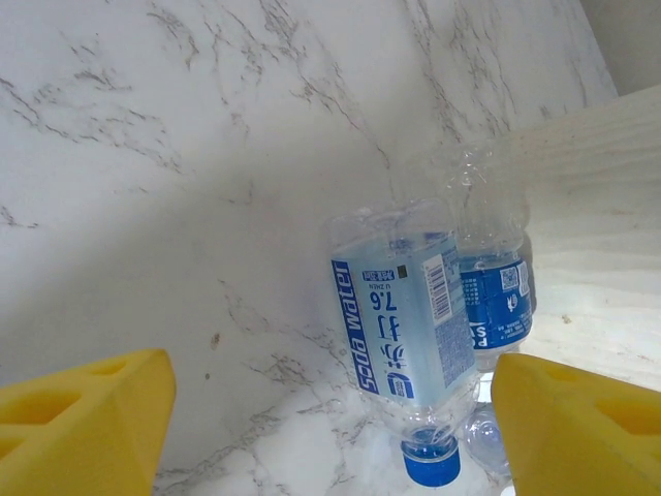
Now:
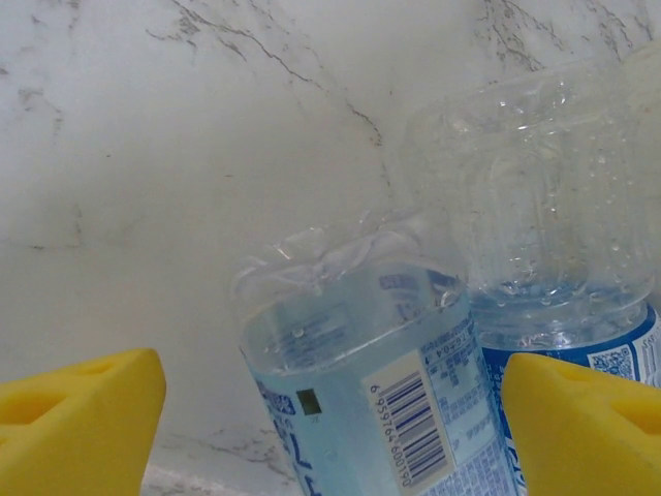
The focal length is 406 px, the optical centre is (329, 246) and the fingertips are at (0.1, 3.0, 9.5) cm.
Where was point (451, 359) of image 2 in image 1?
[451, 261]
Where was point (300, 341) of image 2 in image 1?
[391, 248]
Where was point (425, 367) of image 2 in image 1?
[443, 262]
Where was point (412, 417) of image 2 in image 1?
[439, 285]
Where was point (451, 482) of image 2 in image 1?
[451, 321]
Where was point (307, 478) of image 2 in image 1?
[391, 317]
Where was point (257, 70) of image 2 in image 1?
[337, 119]
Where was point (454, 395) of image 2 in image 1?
[452, 279]
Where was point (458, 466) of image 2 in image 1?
[453, 314]
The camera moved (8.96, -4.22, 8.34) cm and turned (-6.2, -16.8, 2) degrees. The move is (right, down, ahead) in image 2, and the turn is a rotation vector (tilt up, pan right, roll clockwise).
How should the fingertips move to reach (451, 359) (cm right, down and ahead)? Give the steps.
Same point in image 1: (451, 261)
Lens distortion: small
Without the rotation = (451, 261) rotated by (6.2, 16.8, -2) degrees = (598, 208)
Disparity in y = 208 − 359 = -151 px
Pixels from centre = 208 − 246 = -38 px
Depth = (focal length × move down − pixels from centre × move ahead) ÷ disparity = (406 × (-4.22) − (-38) × 8.34) ÷ (-151) = (-1713.32 − (-316.92)) ÷ (-151) = -1396.4 ÷ (-151) = 9.2 cm
Right of the camera = (x − centre x) × depth ÷ focal length = (451 − 329) × 9.2 ÷ 406 = 2.8 cm
Down from the camera = (y − centre y) × depth ÷ focal length = (359 − 246) × 9.2 ÷ 406 = 2.6 cm
Offset = (right, down, depth) − fingertips = (2.8, 2.6, 9.2) − (0.1, 3.0, 9.5) = (2.7, -0.4, -0.3) cm
Between the fingers? maybe
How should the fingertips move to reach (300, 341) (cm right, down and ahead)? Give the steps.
Same point in image 1: (391, 248)
Lens distortion: small
Without the rotation = (391, 248) rotated by (6.2, 16.8, -2) degrees = (523, 197)
Disparity in x = 523 − 300 = 223 px
Pixels from centre = 523 − 329 = 194 px
Depth = (focal length × move right − pixels from centre × move ahead) ÷ disparity = (406 × 8.96 − 194 × 8.34) ÷ 223 = (3637.76 − 1617.96) ÷ 223 = 2019.8 ÷ 223 = 9.1 cm
Right of the camera = (x − centre x) × depth ÷ focal length = (300 − 329) × 9.1 ÷ 406 = -0.6 cm
Down from the camera = (y − centre y) × depth ÷ focal length = (341 − 246) × 9.1 ÷ 406 = 2.1 cm
Offset = (right, down, depth) − fingertips = (-0.6, 2.1, 9.1) − (0.1, 3.0, 9.5) = (-0.7, -0.9, -0.4) cm
Between the fingers? yes
